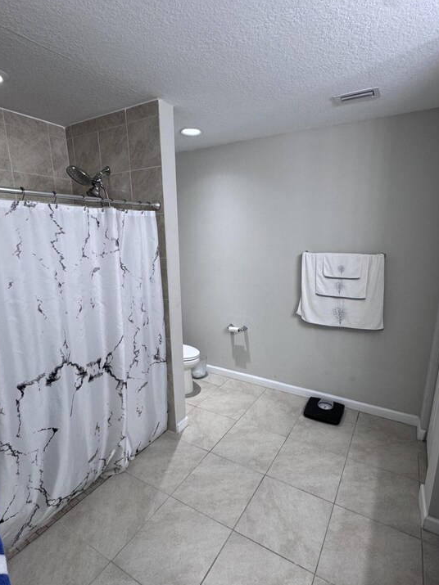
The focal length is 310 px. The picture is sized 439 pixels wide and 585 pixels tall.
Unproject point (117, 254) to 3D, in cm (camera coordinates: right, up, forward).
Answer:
(-57, 21, 176)

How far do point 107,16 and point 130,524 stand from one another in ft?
7.24

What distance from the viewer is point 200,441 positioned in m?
2.19

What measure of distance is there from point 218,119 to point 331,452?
7.72 feet

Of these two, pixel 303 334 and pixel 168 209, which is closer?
pixel 168 209

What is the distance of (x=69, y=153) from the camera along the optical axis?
2.29 metres

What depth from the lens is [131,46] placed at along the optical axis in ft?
4.38

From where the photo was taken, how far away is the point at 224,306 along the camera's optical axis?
3.00 meters

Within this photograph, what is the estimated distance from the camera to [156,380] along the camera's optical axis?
2.11m

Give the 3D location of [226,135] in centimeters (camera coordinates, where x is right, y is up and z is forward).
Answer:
(6, 121, 246)

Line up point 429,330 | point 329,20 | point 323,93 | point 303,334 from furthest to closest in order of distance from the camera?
point 303,334 > point 429,330 > point 323,93 > point 329,20

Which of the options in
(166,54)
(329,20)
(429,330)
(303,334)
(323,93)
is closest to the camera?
(329,20)

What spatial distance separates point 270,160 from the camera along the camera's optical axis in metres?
2.52

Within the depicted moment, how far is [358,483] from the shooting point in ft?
5.83

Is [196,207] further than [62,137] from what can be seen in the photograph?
Yes

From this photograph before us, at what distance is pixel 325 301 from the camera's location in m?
2.45

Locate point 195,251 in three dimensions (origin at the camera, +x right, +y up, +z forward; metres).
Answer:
(-0.23, 0.40, 3.08)

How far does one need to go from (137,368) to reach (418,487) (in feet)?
5.93

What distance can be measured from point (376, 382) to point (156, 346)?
5.56 feet

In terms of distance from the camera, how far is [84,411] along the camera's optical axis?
65.9 inches

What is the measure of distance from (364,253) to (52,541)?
2.52 meters

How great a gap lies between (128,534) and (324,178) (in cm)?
253
